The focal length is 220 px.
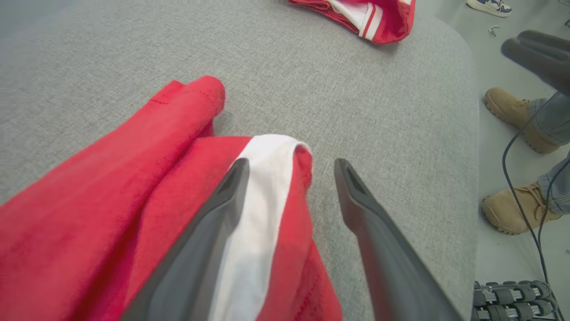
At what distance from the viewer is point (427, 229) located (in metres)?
0.147

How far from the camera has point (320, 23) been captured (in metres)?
0.240

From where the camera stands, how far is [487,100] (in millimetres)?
776

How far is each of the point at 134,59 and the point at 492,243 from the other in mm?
776

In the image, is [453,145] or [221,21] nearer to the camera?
[453,145]

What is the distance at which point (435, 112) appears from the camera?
208 millimetres

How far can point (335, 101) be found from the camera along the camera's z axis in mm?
181

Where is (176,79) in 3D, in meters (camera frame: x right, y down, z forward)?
(-0.084, -0.058, 0.165)

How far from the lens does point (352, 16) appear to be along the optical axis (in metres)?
0.229

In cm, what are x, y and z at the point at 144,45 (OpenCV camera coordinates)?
(-12.1, -9.4, 18.2)

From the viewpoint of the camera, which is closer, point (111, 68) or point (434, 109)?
point (111, 68)

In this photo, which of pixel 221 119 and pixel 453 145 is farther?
pixel 453 145

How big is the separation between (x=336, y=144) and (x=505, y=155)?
0.850 metres

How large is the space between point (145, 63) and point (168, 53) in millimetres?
21

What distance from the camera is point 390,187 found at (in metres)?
0.153

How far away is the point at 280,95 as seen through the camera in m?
0.172

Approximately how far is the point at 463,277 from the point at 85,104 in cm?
28.7
